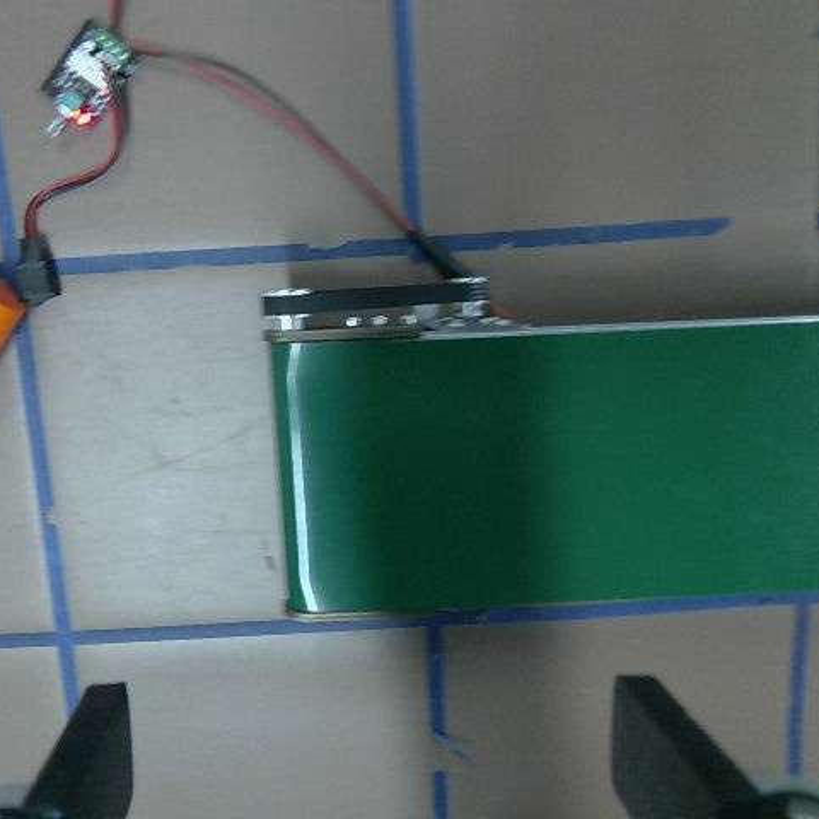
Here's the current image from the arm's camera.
Moving straight along its axis, the tool tip reaches the level of the black connector located at (34, 272) after 29.9 cm.
The black connector located at (34, 272) is positioned to the gripper's left.
